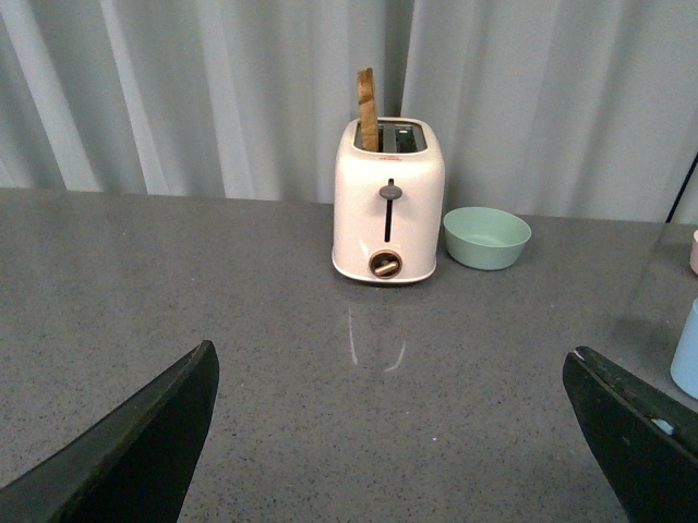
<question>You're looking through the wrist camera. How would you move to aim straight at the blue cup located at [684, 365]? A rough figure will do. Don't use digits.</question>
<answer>Right three hundred fourteen millimetres / down two hundred nineteen millimetres</answer>
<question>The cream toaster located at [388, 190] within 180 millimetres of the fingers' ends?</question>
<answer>Nope</answer>
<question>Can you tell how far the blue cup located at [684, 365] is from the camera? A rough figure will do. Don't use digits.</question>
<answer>Four hundred thirteen millimetres</answer>
